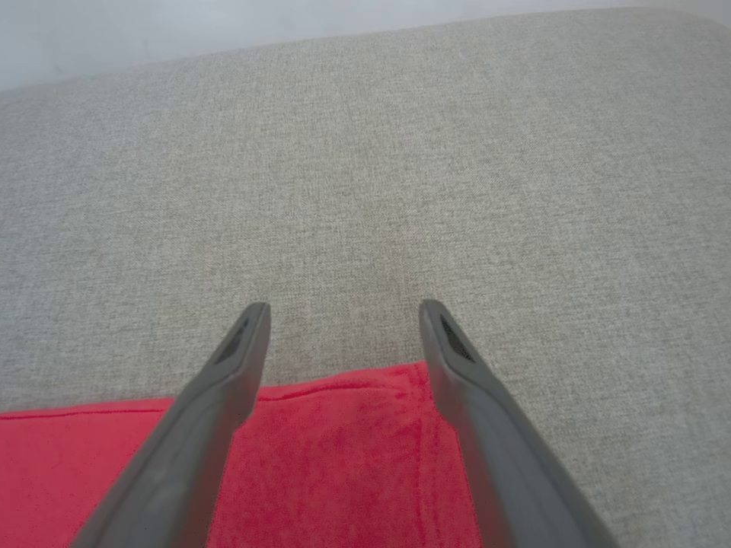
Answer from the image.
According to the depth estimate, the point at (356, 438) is 11 cm from the camera.
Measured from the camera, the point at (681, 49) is 25 cm away.
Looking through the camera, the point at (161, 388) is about 13 cm away.
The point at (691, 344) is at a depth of 14 cm.
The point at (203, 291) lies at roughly 15 cm from the camera.
